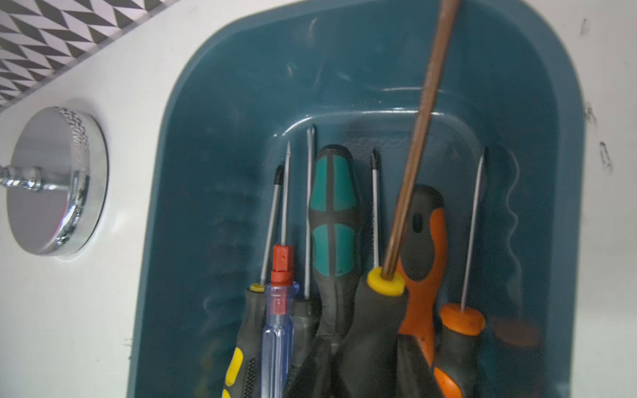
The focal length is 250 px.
the spot at pixel (271,51) distance from lens: 12.4 centimeters
d(the storage box at (244,88), the spot at pixel (75,341)): 32.2 centimeters
camera range to the spot at pixel (99,328): 26.8 centimeters
d(the spot at pixel (190,41), the spot at pixel (271,51)): 17.2 centimeters
camera-to-spot at pixel (339,347) distance: 7.6 centimeters
closer to camera (the spot at pixel (383,160) vs the spot at pixel (190,41)): The spot at pixel (383,160)
depth reading for the storage box at (244,88): 14.2 centimeters
depth at the spot at pixel (96,223): 27.9 centimeters
